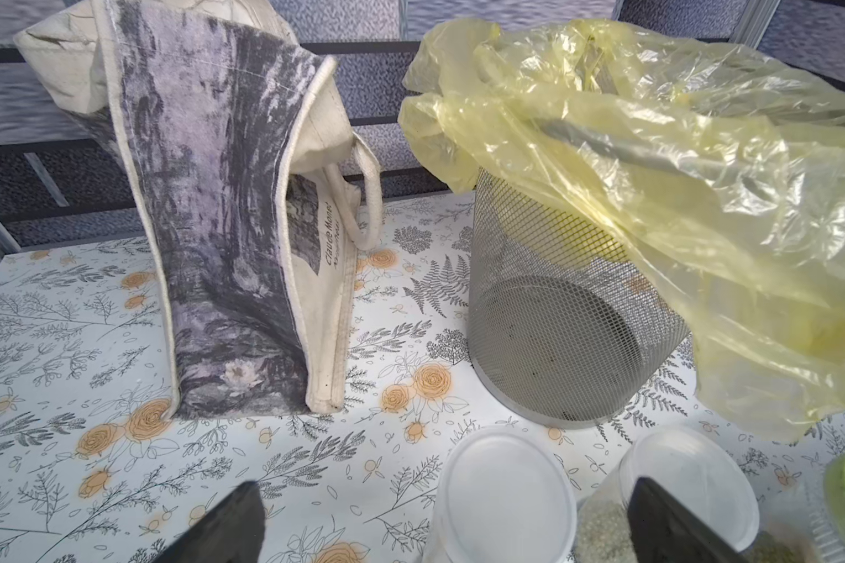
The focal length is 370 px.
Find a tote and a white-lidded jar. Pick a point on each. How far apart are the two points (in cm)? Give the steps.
Tote: pixel (172, 61), depth ≈ 24.1 cm
White-lidded jar: pixel (504, 512), depth ≈ 14.2 cm
Offset in the image plane ≈ 29.4 cm
Depth offset = 24.1 - 14.2 = 9.9 cm
Total distance = √(offset in the image plane² + depth offset²) = √(29.4² + 9.9²) = 31.0 cm
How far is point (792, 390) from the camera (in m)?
0.175
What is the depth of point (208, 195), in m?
0.286
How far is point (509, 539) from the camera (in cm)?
13.6
